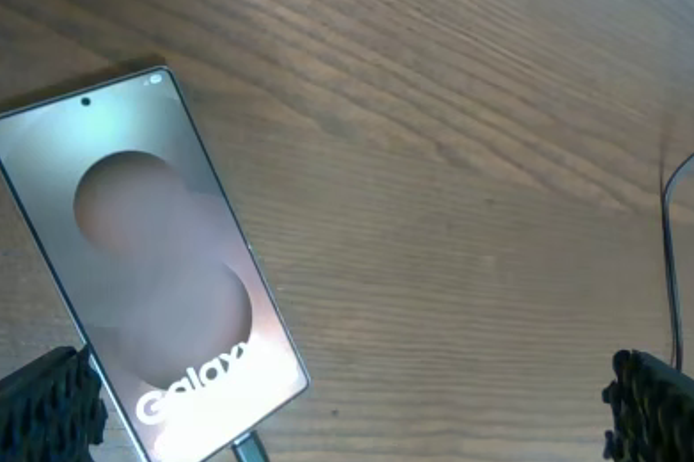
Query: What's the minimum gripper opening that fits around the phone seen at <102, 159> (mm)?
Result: 76
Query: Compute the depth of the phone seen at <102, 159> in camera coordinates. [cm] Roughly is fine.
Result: 24
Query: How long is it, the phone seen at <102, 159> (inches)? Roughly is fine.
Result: 6
